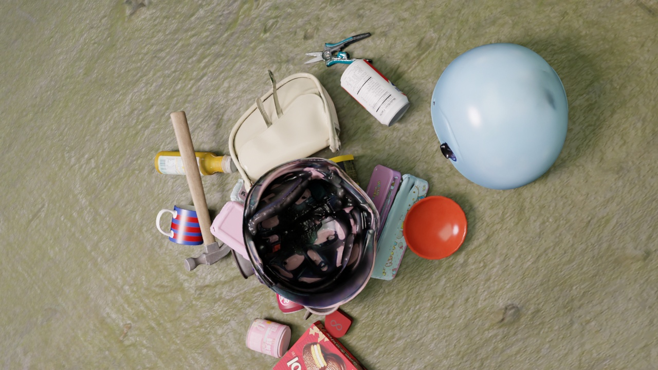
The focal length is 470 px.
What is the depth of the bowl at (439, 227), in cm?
89.7
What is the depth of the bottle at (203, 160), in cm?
105.0
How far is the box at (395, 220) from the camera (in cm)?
93.7
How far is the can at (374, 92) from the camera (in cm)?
92.1
